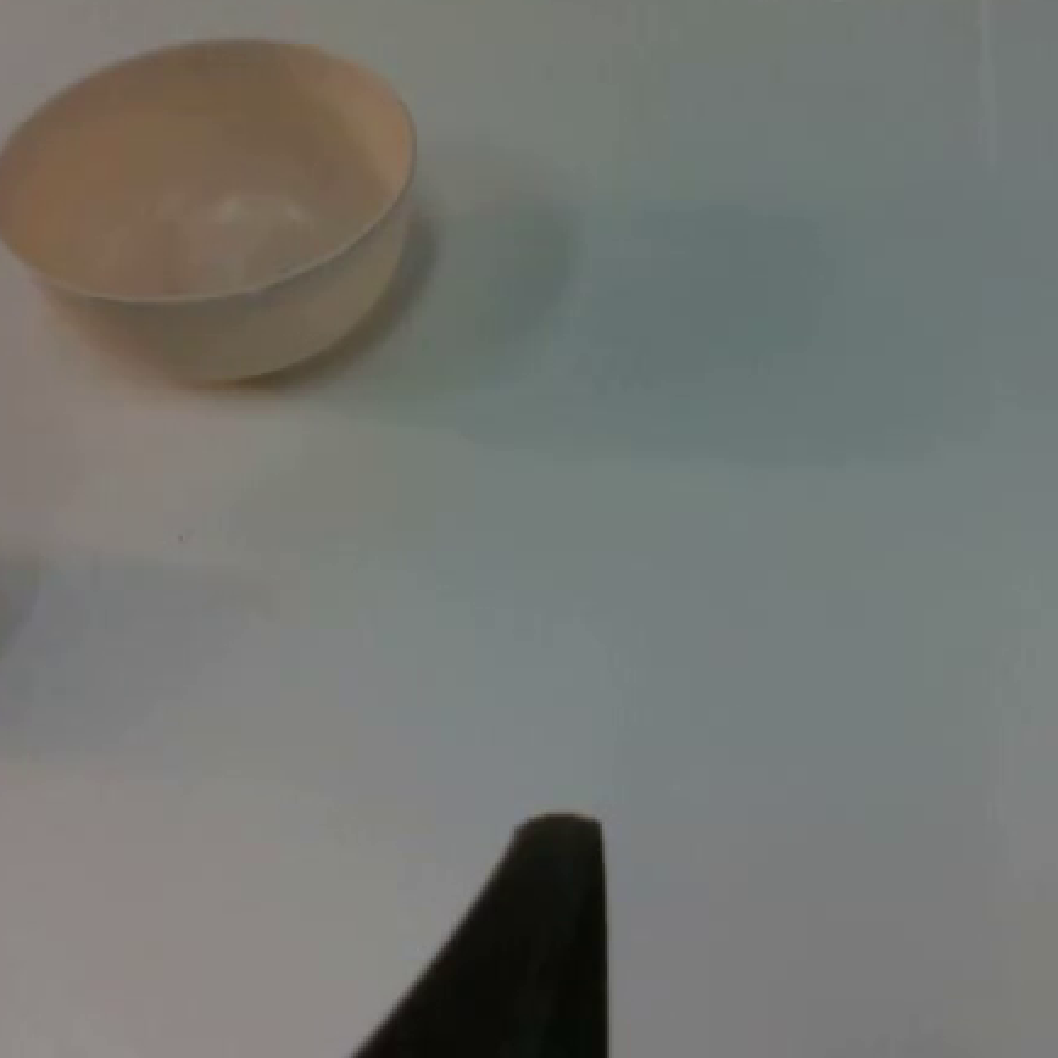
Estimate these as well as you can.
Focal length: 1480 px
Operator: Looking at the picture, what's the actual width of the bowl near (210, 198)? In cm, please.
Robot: About 14.2 cm
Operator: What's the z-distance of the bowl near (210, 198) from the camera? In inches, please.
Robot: About 23.2 in
